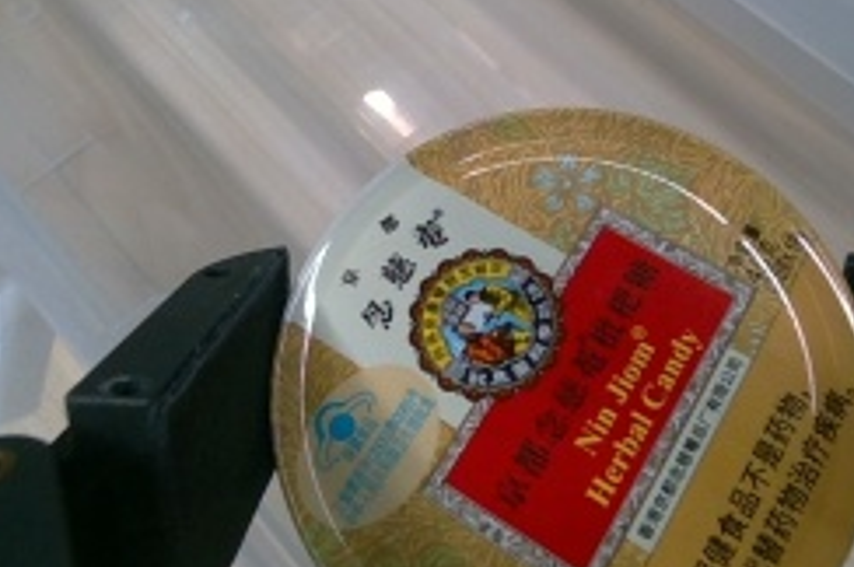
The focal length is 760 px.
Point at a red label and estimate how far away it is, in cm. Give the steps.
Location: (554, 456)
Endpoints: (514, 526), (677, 265)
Span in pixels = sqrt((677 - 514)^2 + (526 - 265)^2) = 308 px
Real span ≈ 3.2 cm
Distance from the camera = focal length * real span / span in pixels = 760 * 3.2 / 308 = 7.9 cm
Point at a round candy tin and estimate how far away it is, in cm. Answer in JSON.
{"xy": [575, 397], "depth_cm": 8.0}
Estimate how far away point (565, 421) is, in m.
0.080
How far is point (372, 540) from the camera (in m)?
0.077
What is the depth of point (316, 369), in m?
0.081
